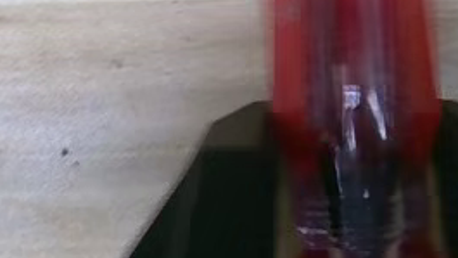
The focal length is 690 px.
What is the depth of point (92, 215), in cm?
10.5
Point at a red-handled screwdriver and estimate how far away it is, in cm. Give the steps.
Position in the image: (349, 23)
Opposite edges: (274, 88), (433, 82)
Span in pixels = √((433 − 274)² + (88 − 82)²) = 159 px
Real span ≈ 2.2 cm
Depth = focal length × real span / span in pixels = 690 × 2.2 / 159 = 9.5 cm
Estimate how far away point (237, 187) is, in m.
0.075
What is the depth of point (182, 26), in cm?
11.0
